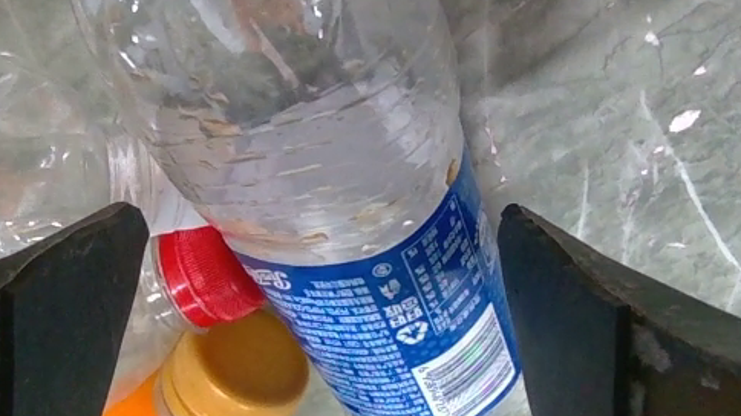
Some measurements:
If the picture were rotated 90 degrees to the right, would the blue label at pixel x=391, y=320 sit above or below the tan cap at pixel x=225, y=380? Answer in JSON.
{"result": "below"}
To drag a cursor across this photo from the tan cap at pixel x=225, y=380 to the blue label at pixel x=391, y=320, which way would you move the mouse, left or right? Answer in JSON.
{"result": "right"}
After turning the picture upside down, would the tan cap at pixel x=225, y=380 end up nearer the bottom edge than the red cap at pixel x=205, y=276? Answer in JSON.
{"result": "no"}
